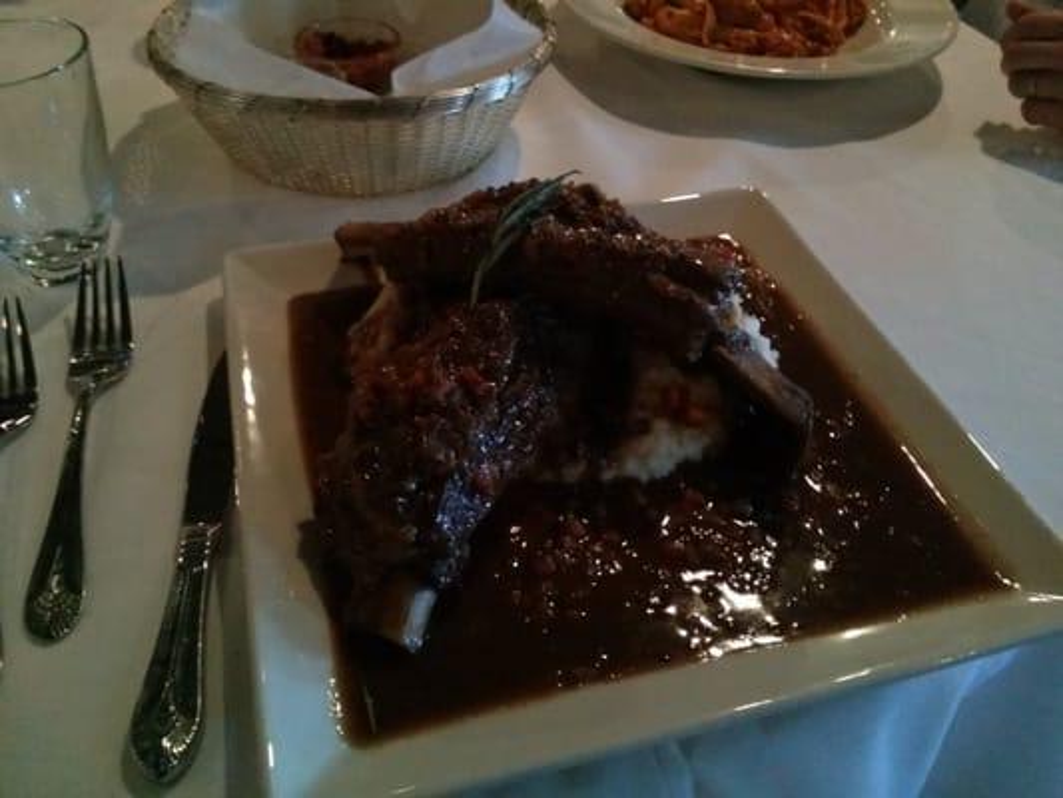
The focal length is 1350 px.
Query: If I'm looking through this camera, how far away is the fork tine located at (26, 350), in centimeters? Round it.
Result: ~63 centimeters
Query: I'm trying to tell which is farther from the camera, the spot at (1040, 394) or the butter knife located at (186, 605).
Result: the spot at (1040, 394)
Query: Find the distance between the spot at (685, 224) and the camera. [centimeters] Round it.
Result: ~74 centimeters
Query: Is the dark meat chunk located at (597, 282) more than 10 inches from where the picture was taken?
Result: yes
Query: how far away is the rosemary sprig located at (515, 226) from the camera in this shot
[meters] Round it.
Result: ~0.61 meters
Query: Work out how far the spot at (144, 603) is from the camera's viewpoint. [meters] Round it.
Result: ~0.54 meters
